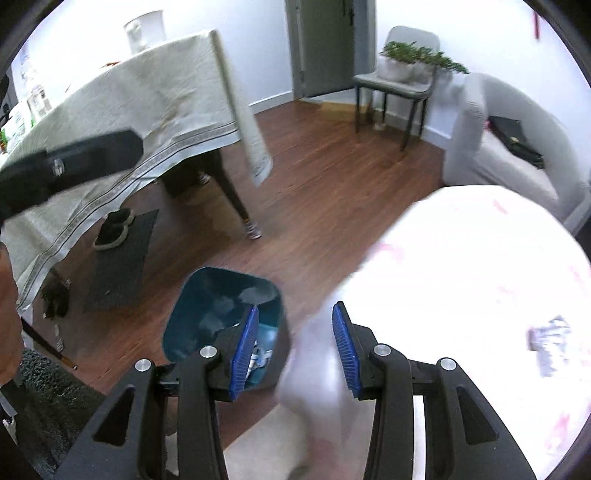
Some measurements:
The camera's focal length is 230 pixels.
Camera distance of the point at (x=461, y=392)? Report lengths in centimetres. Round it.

5

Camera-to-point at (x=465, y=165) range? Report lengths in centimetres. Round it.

70

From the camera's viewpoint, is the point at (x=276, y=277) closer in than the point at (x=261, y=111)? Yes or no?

yes

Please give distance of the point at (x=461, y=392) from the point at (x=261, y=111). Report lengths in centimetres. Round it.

220

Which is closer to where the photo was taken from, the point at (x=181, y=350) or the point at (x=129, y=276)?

point at (x=181, y=350)

